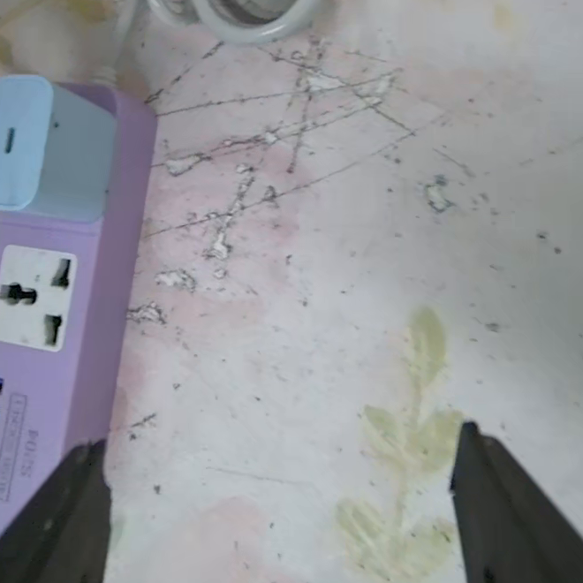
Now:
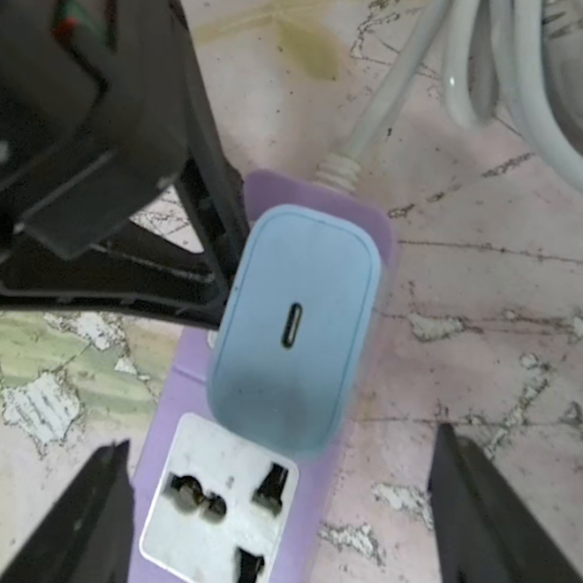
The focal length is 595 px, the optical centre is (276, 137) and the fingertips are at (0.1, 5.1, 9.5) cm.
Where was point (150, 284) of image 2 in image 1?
out of view
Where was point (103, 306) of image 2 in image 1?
out of view
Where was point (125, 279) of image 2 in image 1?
out of view
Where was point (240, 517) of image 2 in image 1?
[46, 296]
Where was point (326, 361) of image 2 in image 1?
[30, 155]
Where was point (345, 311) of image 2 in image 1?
[38, 122]
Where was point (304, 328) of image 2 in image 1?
[16, 140]
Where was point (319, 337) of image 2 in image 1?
[25, 143]
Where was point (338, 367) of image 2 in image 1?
[39, 157]
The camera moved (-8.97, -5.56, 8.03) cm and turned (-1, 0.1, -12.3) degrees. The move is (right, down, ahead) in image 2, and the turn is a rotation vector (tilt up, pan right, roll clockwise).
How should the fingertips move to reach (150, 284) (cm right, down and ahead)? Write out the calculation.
Same point in image 1: out of view, so can't triangulate
Depth ≈ 13.7 cm
Right of the camera ≈ -2.9 cm
Down from the camera ≈ 3.2 cm
From the fingertips = (right, down, depth) − fingertips = (-2.9, 3.2, 13.7) − (0.1, 5.1, 9.5) = (-3.0, -1.9, 4.2) cm
Between the fingers? no
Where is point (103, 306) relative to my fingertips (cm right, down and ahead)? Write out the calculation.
Same point in image 1: out of view, so can't triangulate
Depth ≈ 13.1 cm
Right of the camera ≈ -3.8 cm
Down from the camera ≈ 3.5 cm
From the fingertips = (right, down, depth) − fingertips = (-3.8, 3.5, 13.1) − (0.1, 5.1, 9.5) = (-3.9, -1.6, 3.6) cm
Between the fingers? no
